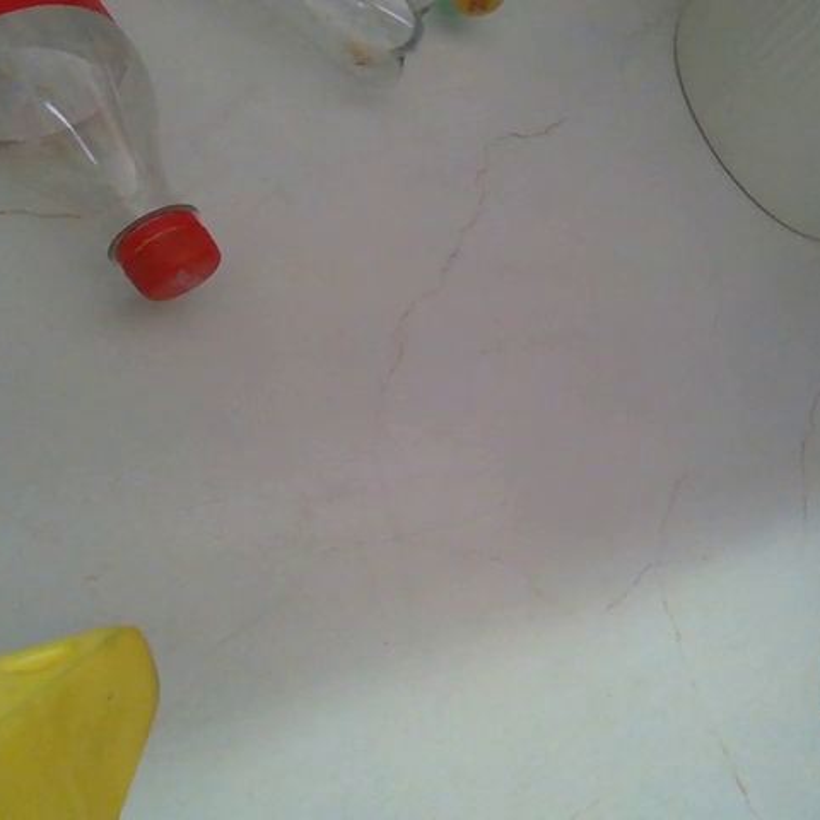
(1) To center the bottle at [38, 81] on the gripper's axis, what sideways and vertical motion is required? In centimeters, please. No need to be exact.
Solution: Shift 14cm to the left and 7cm up.
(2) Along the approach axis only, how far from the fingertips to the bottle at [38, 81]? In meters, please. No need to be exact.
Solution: I'd say 0.15m.
